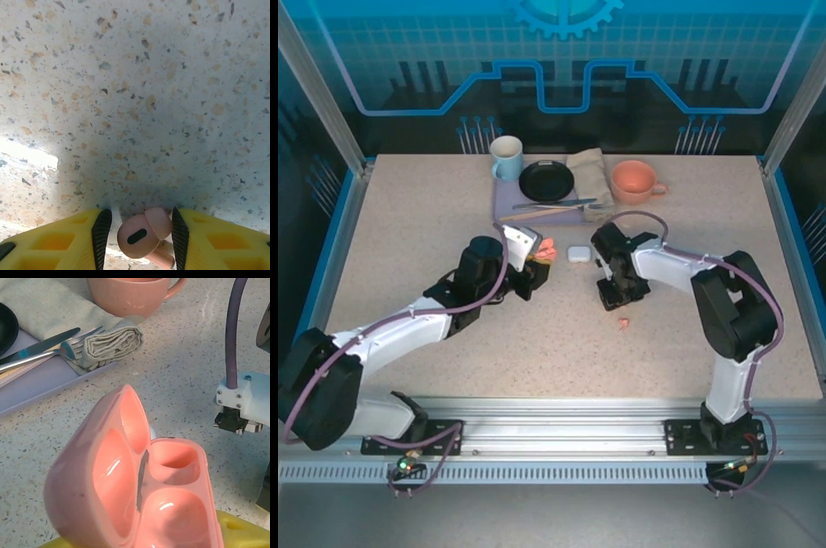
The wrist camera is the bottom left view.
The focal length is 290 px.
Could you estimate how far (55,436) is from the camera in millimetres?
297

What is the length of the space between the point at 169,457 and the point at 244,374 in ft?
0.497

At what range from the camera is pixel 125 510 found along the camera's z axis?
64 millimetres

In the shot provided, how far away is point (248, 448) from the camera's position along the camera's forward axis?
0.305 m

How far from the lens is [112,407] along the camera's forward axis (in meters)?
0.076

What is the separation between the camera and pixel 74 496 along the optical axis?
0.052m

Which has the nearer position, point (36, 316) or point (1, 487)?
point (1, 487)

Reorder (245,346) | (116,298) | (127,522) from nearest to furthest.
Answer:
(127,522) < (116,298) < (245,346)

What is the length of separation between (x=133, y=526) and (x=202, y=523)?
0.017m

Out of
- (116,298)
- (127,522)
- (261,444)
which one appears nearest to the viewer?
(127,522)

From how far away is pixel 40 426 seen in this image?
0.303 metres

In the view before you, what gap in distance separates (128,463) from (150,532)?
0.059 ft

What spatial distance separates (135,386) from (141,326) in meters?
0.124

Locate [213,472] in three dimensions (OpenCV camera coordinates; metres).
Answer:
(0.081, 0.061, 0.283)

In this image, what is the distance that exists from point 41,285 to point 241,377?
317mm

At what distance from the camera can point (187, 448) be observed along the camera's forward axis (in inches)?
3.74

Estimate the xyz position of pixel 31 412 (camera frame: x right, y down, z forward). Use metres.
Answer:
(-0.109, -0.001, 0.314)

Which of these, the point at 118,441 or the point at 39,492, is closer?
the point at 118,441

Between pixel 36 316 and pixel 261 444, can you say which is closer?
pixel 261 444

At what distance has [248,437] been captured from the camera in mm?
316

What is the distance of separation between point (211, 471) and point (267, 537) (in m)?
0.226

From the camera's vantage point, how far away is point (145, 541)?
64 millimetres

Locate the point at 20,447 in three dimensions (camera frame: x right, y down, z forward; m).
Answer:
(-0.110, 0.034, 0.285)
